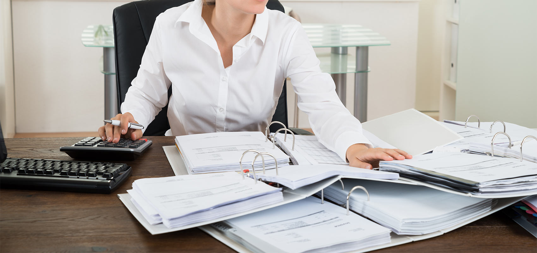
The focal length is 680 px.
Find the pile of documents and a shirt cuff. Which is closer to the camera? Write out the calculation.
Pile of documents: pixel (408, 205), depth ≈ 130.7 cm
Shirt cuff: pixel (349, 142), depth ≈ 165.9 cm
Comparison: 130.7 < 165.9
Closer: pile of documents
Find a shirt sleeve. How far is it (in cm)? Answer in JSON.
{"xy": [320, 96], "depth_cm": 194.7}
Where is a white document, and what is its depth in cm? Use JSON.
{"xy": [197, 192], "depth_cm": 131.5}
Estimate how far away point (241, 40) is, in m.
2.065
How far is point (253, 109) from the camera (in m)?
2.164
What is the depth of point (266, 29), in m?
2.095
